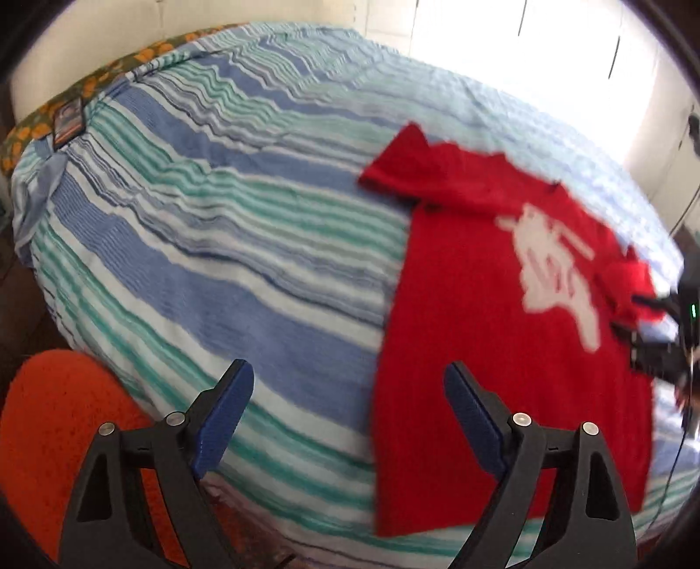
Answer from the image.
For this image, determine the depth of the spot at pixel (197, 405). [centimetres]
Somewhere near 7.6cm.
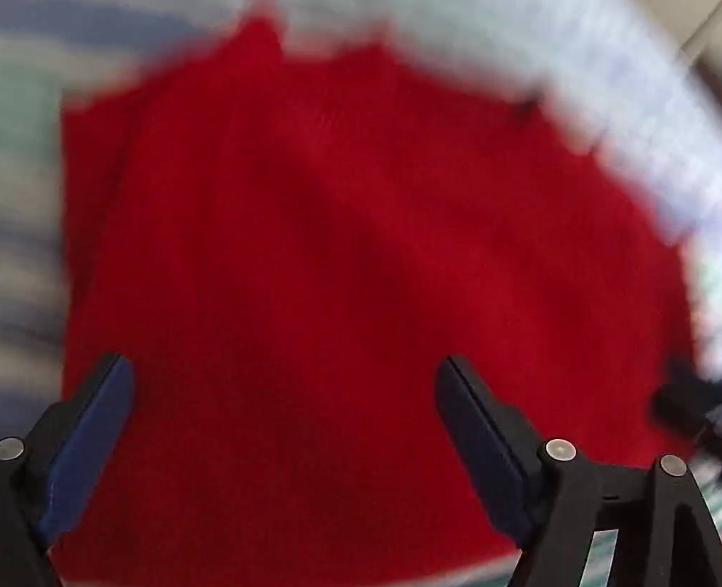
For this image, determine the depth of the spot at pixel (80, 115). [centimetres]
Somewhere near 14.9cm.
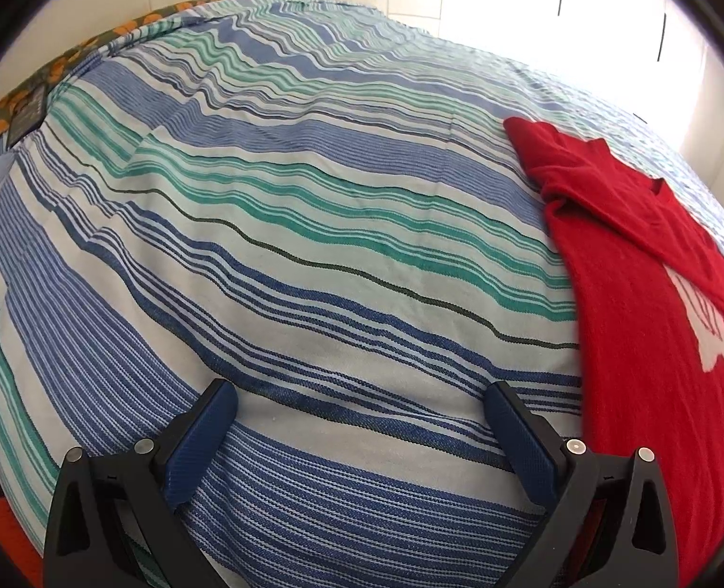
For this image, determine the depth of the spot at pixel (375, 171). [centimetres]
Somewhere near 17.0cm.
